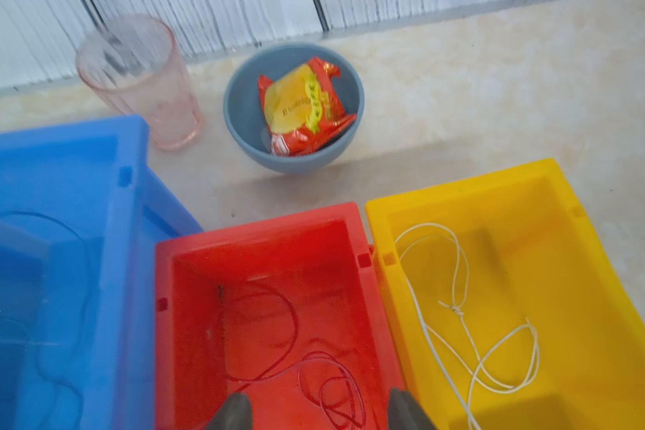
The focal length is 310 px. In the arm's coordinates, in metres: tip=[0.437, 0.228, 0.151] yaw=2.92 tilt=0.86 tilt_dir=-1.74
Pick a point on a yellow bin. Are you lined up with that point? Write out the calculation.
Yellow bin: at (605, 416)
Spot straight below the gripper: (332, 377)
Error right in the image ~ 0.157 m
Error up in the image ~ -0.016 m
Image right, in the arm's axes = (cos(yaw), sin(yaw)) = (cos(2.92), sin(2.92)) = (-0.976, 0.220)
Image up, in the arm's axes = (-sin(yaw), cos(yaw)) = (-0.220, -0.976)
Move = error right * image right + error up * image up = 0.157 * (-0.976, 0.220) + (-0.016) * (-0.220, -0.976) = (-0.150, 0.050) m
Target = tip + move = (0.437, 0.228) + (-0.150, 0.050) = (0.287, 0.278) m
Length of the move = sqrt((-0.150)**2 + 0.050**2) = 0.158 m
Lined up (within 0.02 m)? 0.158 >= 0.02, so no
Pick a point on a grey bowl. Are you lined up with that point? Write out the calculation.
Grey bowl: at (273, 62)
Spot straight below the gripper: (332, 377)
Error right in the image ~ -0.052 m
Error up in the image ~ 0.239 m
Image right, in the arm's axes = (cos(yaw), sin(yaw)) = (cos(2.92), sin(2.92)) = (-0.976, 0.220)
Image up, in the arm's axes = (-sin(yaw), cos(yaw)) = (-0.220, -0.976)
Move = error right * image right + error up * image up = -0.052 * (-0.976, 0.220) + 0.239 * (-0.220, -0.976) = (-0.002, -0.245) m
Target = tip + move = (0.437, 0.228) + (-0.002, -0.245) = (0.435, -0.017) m
Length of the move = sqrt((-0.002)**2 + (-0.245)**2) = 0.245 m
Lined up (within 0.02 m)? 0.245 >= 0.02, so no
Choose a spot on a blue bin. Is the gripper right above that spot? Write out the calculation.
Blue bin: at (29, 220)
Spot straight below the gripper: (332, 377)
Error right in the image ~ -0.198 m
Error up in the image ~ 0.087 m
Image right, in the arm's axes = (cos(yaw), sin(yaw)) = (cos(2.92), sin(2.92)) = (-0.976, 0.220)
Image up, in the arm's axes = (-sin(yaw), cos(yaw)) = (-0.220, -0.976)
Move = error right * image right + error up * image up = -0.198 * (-0.976, 0.220) + 0.087 * (-0.220, -0.976) = (0.174, -0.128) m
Target = tip + move = (0.437, 0.228) + (0.174, -0.128) = (0.611, 0.100) m
Length of the move = sqrt(0.174**2 + (-0.128)**2) = 0.216 m
Lined up (within 0.02 m)? 0.216 >= 0.02, so no
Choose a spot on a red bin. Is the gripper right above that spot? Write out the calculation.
Red bin: at (273, 321)
Spot straight below the gripper: (332, 377)
Error right in the image ~ -0.044 m
Error up in the image ~ 0.034 m
Image right, in the arm's axes = (cos(yaw), sin(yaw)) = (cos(2.92), sin(2.92)) = (-0.976, 0.220)
Image up, in the arm's axes = (-sin(yaw), cos(yaw)) = (-0.220, -0.976)
Move = error right * image right + error up * image up = -0.044 * (-0.976, 0.220) + 0.034 * (-0.220, -0.976) = (0.035, -0.043) m
Target = tip + move = (0.437, 0.228) + (0.035, -0.043) = (0.472, 0.185) m
Length of the move = sqrt(0.035**2 + (-0.043)**2) = 0.055 m
Lined up (within 0.02 m)? 0.055 >= 0.02, so no
